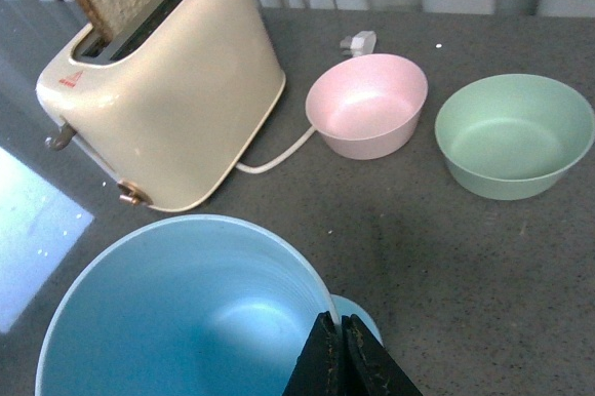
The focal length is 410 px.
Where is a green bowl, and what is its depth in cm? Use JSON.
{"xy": [515, 134], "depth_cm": 37.1}
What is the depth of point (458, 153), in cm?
38.0
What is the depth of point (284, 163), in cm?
43.7
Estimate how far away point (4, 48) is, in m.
0.777
